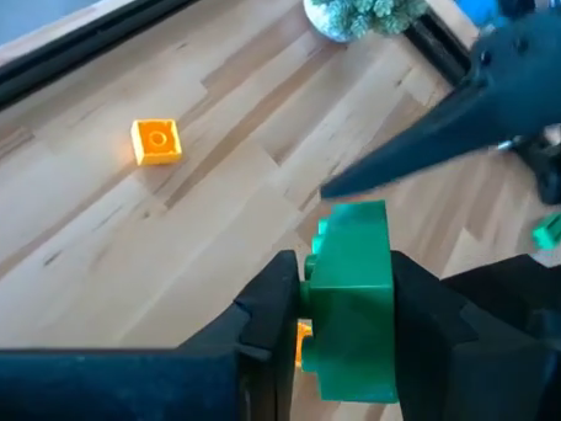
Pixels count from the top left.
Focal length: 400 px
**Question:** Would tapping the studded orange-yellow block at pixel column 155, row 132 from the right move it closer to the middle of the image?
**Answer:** No

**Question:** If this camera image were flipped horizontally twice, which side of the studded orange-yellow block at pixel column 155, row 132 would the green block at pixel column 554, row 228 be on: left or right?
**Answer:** Right

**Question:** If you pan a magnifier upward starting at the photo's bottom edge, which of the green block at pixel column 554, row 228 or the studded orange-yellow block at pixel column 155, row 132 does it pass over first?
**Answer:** The green block

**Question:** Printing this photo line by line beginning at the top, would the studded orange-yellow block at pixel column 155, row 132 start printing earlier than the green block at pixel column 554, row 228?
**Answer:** Yes

